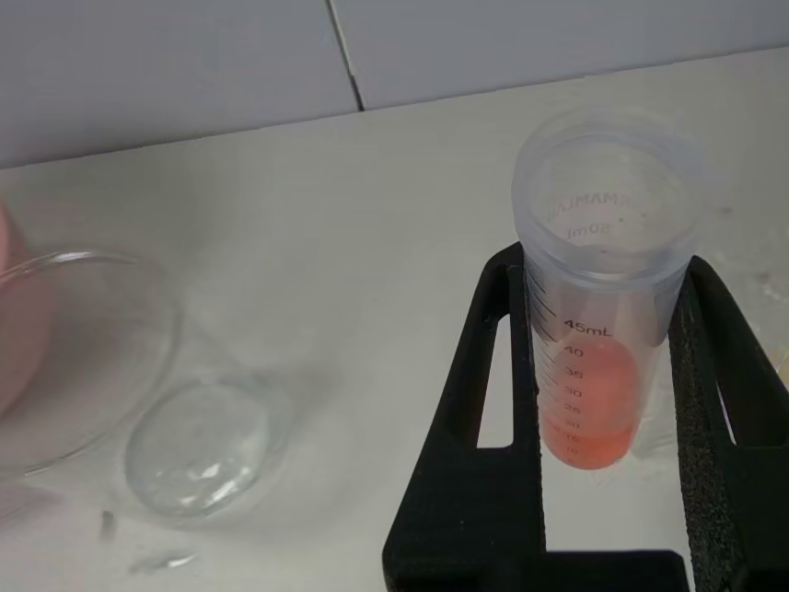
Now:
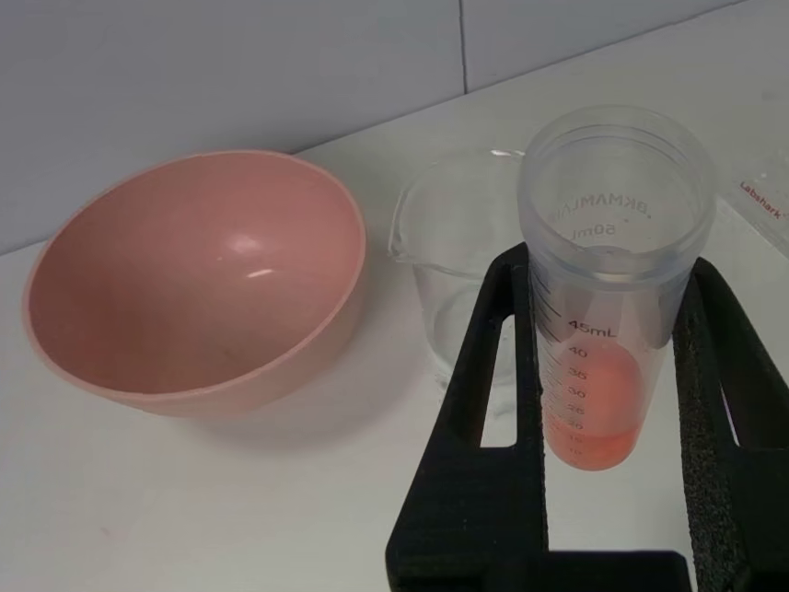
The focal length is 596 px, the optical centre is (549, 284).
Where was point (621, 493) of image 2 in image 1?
out of view
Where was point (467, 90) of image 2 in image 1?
[362, 108]
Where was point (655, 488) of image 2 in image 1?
out of view
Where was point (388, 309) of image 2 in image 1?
[113, 373]
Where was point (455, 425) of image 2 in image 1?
on the gripper
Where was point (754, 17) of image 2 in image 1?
[782, 81]
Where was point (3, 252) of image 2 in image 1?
out of view
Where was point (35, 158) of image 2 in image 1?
out of view
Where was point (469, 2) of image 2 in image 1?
[344, 9]
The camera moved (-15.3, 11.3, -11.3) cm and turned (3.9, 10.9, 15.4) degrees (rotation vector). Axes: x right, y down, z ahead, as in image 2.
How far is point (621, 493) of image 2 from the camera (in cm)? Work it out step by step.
Same point in image 1: out of view, so can't triangulate
Depth ~ 30.6 cm
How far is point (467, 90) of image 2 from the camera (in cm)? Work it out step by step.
Same point in image 1: (362, 108)
Lens distortion: small
With the camera's turn undone = (362, 108) rotated by (-3.9, -10.9, -15.4) degrees = (194, 213)
Disparity in x = 194 - 467 = -273 px
Pixels from centre = 194 - 549 = -355 px
Depth = (focal length * move right - pixels from centre * move ahead) / disparity = (596 * (-15.3) - (-355) * (-11.3)) / (-273) = (-9118.8 - 4011.5) / (-273) = -13130.3 / (-273) = 48.1 cm
